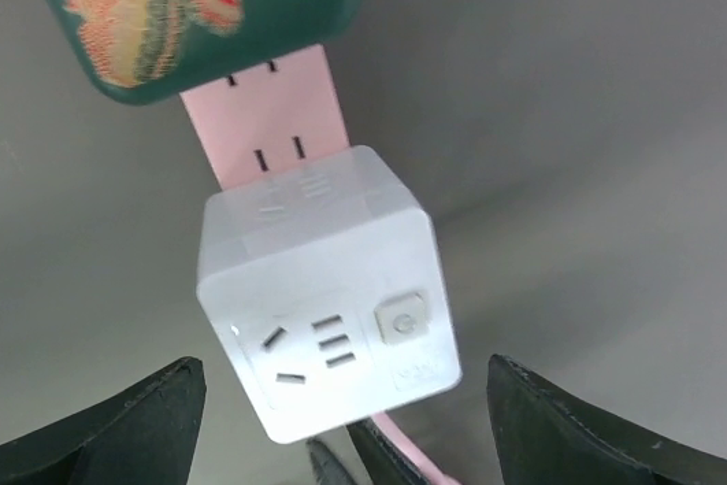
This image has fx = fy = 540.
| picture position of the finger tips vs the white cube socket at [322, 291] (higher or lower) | lower |
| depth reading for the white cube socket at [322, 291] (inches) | 5.3 |
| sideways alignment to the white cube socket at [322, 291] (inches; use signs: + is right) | -0.2 |
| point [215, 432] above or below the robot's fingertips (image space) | below |
